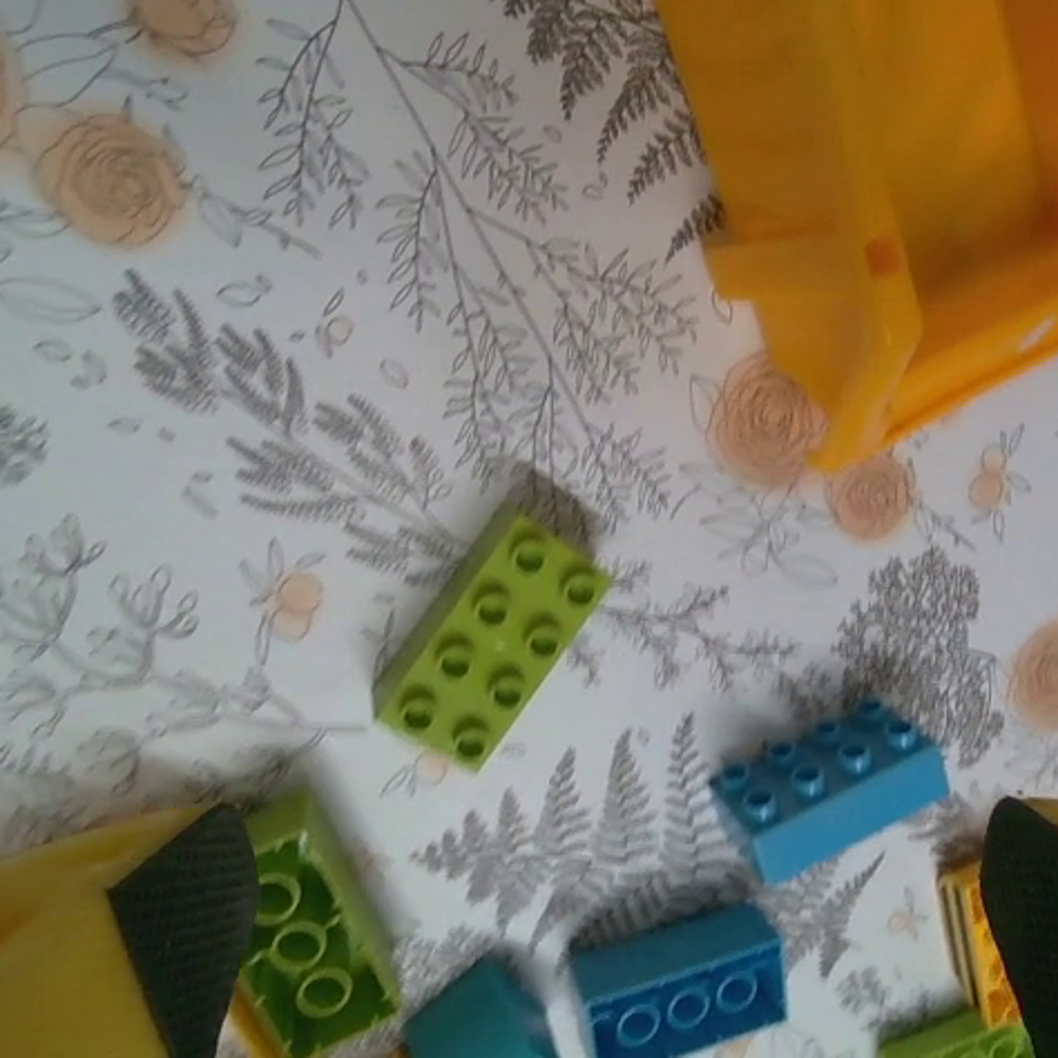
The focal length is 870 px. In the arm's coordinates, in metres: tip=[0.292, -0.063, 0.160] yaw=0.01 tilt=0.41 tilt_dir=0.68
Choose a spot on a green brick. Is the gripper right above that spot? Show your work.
Green brick: pixel (510, 612)
Going straight down, the gripper lands at: (436, 550)
Offset right in the picture ~ 0.015 m
Offset up in the picture ~ -0.012 m
Picture right, in the arm's axes = (cos(yaw), sin(yaw)) = (cos(0.01), sin(0.01)) = (1.000, 0.010)
Picture up, in the arm's axes = (-sin(yaw), cos(yaw)) = (-0.010, 1.000)
Move = offset right * picture right + offset up * picture up = 0.015 * (1.000, 0.010) + (-0.012) * (-0.010, 1.000) = (0.015, -0.012) m
Target = tip + move = (0.292, -0.063) + (0.015, -0.012) = (0.307, -0.075) m
Length of the move = sqrt(0.015**2 + (-0.012)**2) = 0.019 m
Lined up (within 0.02 m)? 0.019 < 0.02, so yes
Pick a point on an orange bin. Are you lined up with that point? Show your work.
Orange bin: pixel (969, 177)
Going straight down, the gripper lands at: (436, 550)
Offset right in the picture ~ 0.157 m
Offset up in the picture ~ 0.099 m
Picture right, in the arm's axes = (cos(yaw), sin(yaw)) = (cos(0.01), sin(0.01)) = (1.000, 0.010)
Picture up, in the arm's axes = (-sin(yaw), cos(yaw)) = (-0.010, 1.000)
Move = offset right * picture right + offset up * picture up = 0.157 * (1.000, 0.010) + 0.099 * (-0.010, 1.000) = (0.156, 0.101) m
Target = tip + move = (0.292, -0.063) + (0.156, 0.101) = (0.448, 0.038) m
Length of the move = sqrt(0.156**2 + 0.101**2) = 0.186 m
Lined up (within 0.02 m)? 0.186 >= 0.02, so no
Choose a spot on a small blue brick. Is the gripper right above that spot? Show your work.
Small blue brick: pixel (822, 791)
Going straight down, the gripper lands at: (436, 550)
Offset right in the picture ~ 0.102 m
Offset up in the picture ~ -0.074 m
Picture right, in the arm's axes = (cos(yaw), sin(yaw)) = (cos(0.01), sin(0.01)) = (1.000, 0.010)
Picture up, in the arm's axes = (-sin(yaw), cos(yaw)) = (-0.010, 1.000)
Move = offset right * picture right + offset up * picture up = 0.102 * (1.000, 0.010) + (-0.074) * (-0.010, 1.000) = (0.103, -0.073) m
Target = tip + move = (0.292, -0.063) + (0.103, -0.073) = (0.395, -0.136) m
Length of the move = sqrt(0.103**2 + (-0.073)**2) = 0.126 m
Lined up (within 0.02 m)? 0.126 >= 0.02, so no
